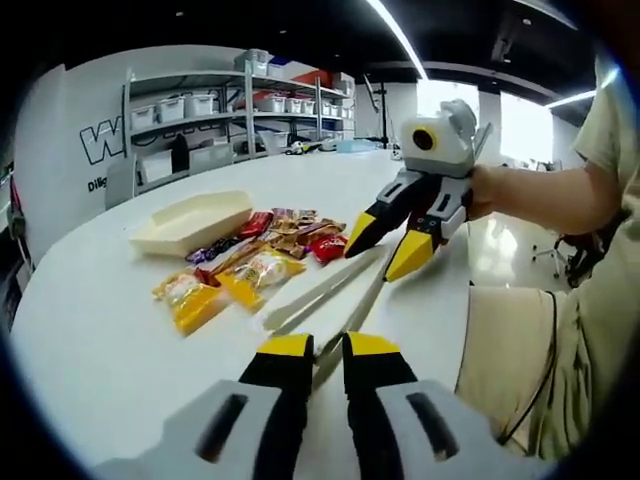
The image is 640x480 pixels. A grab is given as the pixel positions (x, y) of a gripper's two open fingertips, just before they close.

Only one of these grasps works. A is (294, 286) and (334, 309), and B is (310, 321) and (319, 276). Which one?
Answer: A

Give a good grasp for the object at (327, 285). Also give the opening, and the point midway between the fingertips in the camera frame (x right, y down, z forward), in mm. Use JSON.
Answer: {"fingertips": [[303, 289], [328, 303]], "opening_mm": 26, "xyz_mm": [-7, 45, 163]}

